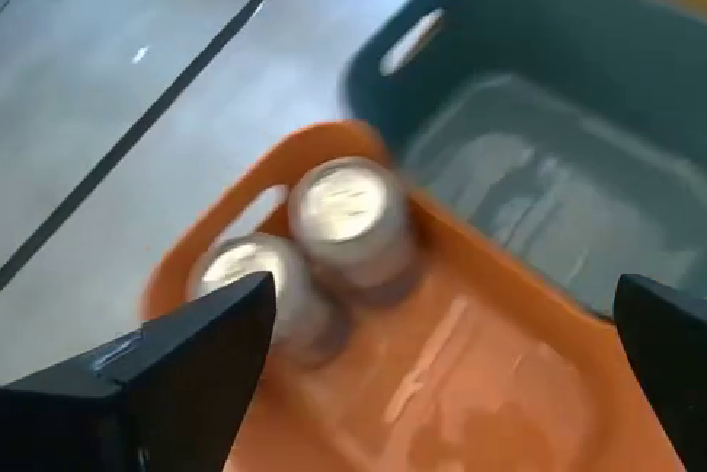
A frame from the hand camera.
the silver can located at 348,217 width, estimated: 65 mm.
the silver can located at 348,217 distance from viewpoint: 271 mm.
